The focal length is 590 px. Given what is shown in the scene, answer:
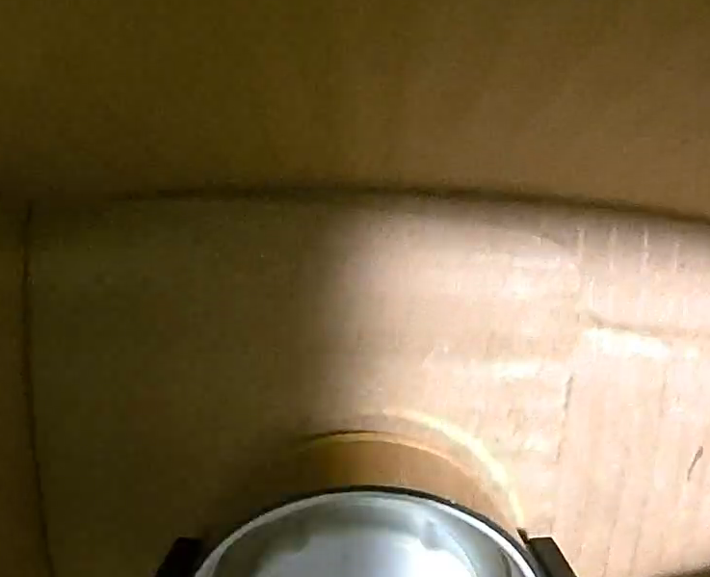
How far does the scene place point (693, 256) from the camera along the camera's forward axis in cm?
11.3

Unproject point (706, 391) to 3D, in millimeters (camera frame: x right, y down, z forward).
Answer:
(78, 20, 113)

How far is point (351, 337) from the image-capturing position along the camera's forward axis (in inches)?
4.56

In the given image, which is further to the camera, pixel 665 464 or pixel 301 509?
pixel 665 464

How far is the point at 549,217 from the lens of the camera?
0.374 ft

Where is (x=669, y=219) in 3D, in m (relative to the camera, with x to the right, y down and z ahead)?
(0.066, -0.017, 0.114)

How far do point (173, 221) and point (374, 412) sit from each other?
5.6 centimetres

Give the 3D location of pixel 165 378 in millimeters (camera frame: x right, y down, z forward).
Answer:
(-40, 18, 118)

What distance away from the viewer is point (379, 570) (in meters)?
0.09

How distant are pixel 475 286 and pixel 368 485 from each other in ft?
0.15

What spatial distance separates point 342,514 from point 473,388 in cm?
3.9

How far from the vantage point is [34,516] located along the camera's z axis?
115mm

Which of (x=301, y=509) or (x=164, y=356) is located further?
(x=164, y=356)

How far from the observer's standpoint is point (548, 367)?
0.12 metres

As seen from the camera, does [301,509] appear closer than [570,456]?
Yes

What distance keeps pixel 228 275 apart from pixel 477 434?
59 millimetres

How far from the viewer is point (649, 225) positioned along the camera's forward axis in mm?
114

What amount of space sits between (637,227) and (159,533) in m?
0.12

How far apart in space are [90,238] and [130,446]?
0.05 meters

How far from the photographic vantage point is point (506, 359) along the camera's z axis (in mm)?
115

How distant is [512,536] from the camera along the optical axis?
3.58 inches
